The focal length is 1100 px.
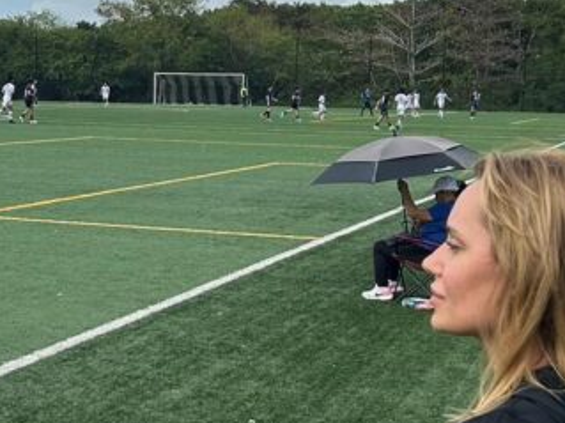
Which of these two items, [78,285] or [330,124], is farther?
[330,124]

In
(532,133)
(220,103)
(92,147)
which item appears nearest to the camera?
(92,147)

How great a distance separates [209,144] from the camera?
1117 inches

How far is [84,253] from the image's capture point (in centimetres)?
1060

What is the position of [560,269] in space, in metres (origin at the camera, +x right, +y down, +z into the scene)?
(0.36, 0.08, 1.53)

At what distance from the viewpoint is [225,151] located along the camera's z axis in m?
25.8

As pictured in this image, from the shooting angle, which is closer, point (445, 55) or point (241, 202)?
point (241, 202)

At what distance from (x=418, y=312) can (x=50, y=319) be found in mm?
2784

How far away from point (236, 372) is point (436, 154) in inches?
137

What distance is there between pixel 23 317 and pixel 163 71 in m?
68.9

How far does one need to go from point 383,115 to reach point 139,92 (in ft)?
111

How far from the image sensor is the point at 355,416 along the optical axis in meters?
5.89

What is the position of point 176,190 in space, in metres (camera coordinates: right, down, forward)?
(-1.61, -0.32, 16.75)

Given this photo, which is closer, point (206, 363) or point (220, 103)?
point (206, 363)

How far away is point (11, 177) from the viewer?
17.7m

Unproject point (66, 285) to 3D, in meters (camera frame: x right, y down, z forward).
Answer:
(-1.77, 0.62, 9.00)

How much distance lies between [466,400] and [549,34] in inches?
3082

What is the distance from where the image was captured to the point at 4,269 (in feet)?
31.6

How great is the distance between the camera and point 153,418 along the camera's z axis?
5.61 meters

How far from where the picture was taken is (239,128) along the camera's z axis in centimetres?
3835

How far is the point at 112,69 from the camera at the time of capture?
75.4 metres

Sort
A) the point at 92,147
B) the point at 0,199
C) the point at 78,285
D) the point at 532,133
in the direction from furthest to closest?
the point at 532,133 → the point at 92,147 → the point at 0,199 → the point at 78,285

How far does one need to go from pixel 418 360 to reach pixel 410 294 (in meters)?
2.00
